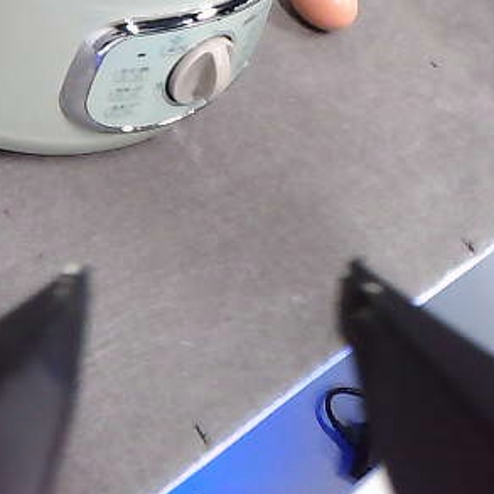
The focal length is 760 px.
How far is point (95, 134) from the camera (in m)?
0.374
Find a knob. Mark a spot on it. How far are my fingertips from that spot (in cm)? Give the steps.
Where the fingertips would meet: pixel (216, 290), depth ≈ 13.3 cm
Knob: pixel (201, 75), depth ≈ 35.5 cm
Forward = object depth - fingertip depth = 35.5 - 13.3 = 22.2 cm
Right of the fingertips ≈ -0.7 cm
Down from the fingertips ≈ -5.5 cm
Total distance = sqrt(forward^2 + right^2 + down^2) = sqrt(22.2^2 + (-0.7)^2 + (-5.5)^2) = 22.9 cm
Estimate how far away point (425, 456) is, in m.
0.096
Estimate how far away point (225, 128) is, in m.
0.462
